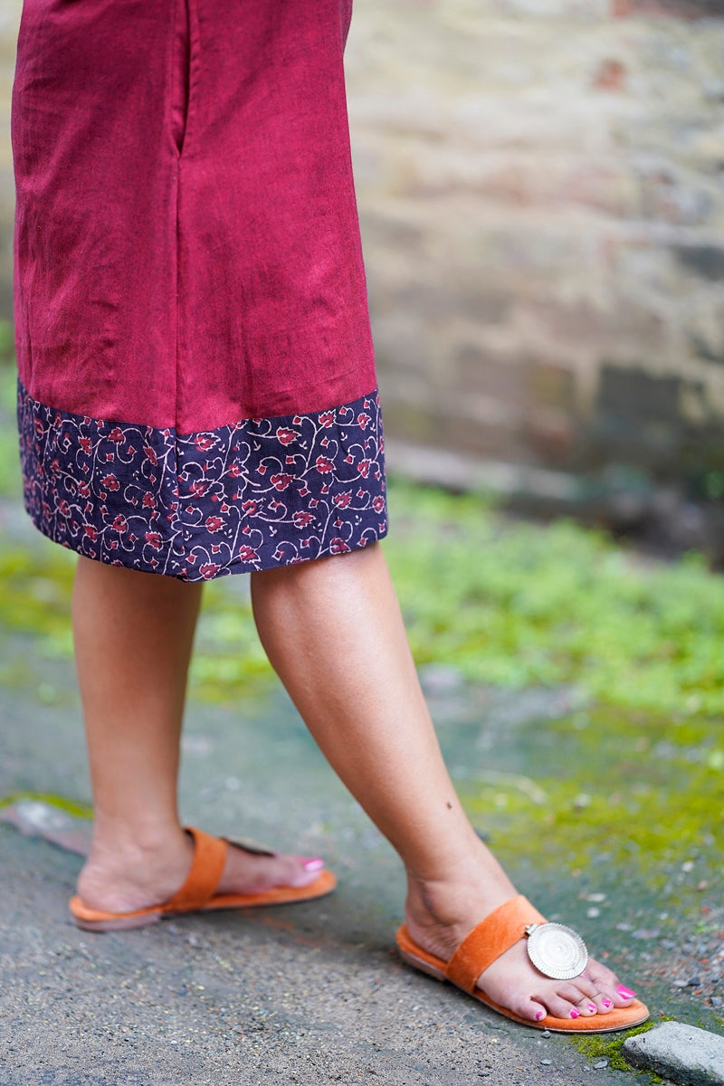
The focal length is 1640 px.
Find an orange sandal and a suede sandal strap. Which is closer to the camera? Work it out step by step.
Orange sandal: at (201, 891), depth: about 148.9 cm
Suede sandal strap: at (490, 940), depth: about 132.0 cm
Comparison: 132.0 < 148.9
Answer: suede sandal strap
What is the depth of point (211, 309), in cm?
122.6
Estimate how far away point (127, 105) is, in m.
1.214
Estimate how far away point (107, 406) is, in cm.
125.6
